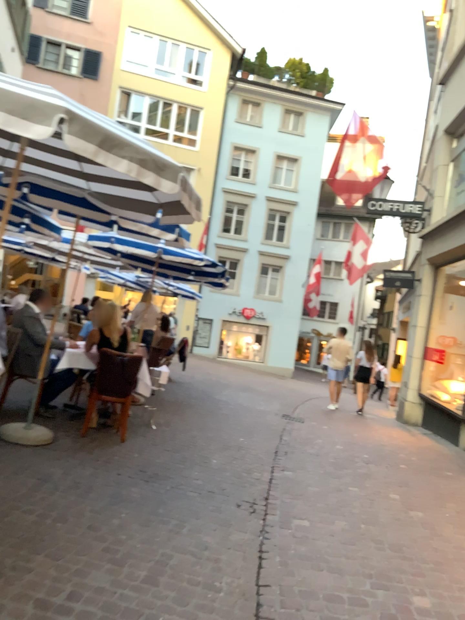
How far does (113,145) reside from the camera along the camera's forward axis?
2105 millimetres

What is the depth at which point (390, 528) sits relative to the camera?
150 inches

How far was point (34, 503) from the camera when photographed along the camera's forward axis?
3248 mm

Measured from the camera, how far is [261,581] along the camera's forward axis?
2822 mm

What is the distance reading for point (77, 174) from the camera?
11.8ft

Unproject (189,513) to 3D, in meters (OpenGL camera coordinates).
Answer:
(-0.29, -1.44, -3.56)

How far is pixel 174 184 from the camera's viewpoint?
2.36m

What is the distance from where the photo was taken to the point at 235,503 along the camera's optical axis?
12.8 feet

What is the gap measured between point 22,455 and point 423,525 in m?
3.17

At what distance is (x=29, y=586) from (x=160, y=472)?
6.43ft

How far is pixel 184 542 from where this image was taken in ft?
10.2

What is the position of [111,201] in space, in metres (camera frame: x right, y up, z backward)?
(-0.86, 0.73, -3.69)

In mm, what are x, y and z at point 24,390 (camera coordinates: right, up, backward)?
(-1867, -780, -4668)

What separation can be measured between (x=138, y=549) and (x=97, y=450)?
178cm

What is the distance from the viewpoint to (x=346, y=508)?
4.12 meters

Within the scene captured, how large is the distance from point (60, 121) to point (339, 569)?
282cm
